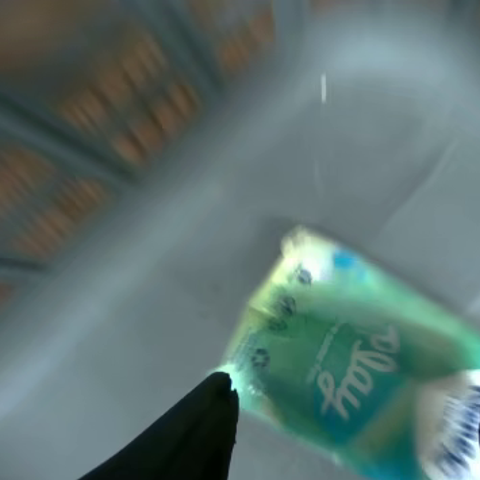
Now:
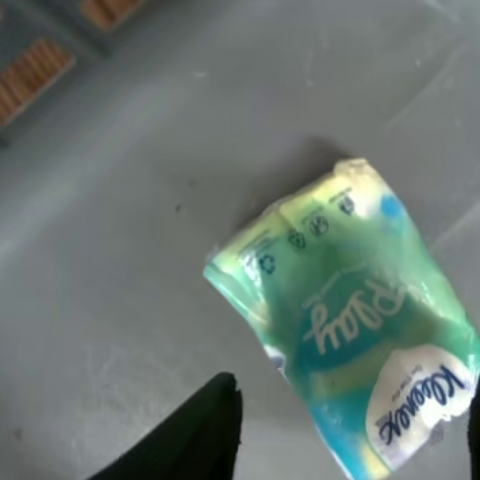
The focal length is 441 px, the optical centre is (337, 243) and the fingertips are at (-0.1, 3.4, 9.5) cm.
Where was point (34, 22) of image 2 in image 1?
[77, 167]
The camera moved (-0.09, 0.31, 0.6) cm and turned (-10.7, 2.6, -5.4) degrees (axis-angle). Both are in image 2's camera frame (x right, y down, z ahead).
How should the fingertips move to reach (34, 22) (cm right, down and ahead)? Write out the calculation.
Same point in image 1: (77, 167)
Lens distortion: small, but the parallax is too slight for a reliable depth
Depth by eye ≈ 9.5 cm
Right of the camera = (x - centre x) · depth / focal length = (34 - 337) · 9.5 / 441 = -6.5 cm
Down from the camera = (y - centre y) · depth / focal length = (22 - 243) · 9.5 / 441 = -4.8 cm
From the fingertips = (right, down, depth) - fingertips = (-6.5, -4.8, 9.5) - (-0.1, 3.4, 9.5) = (-6.4, -8.2, 0.0) cm
Between the fingers? no
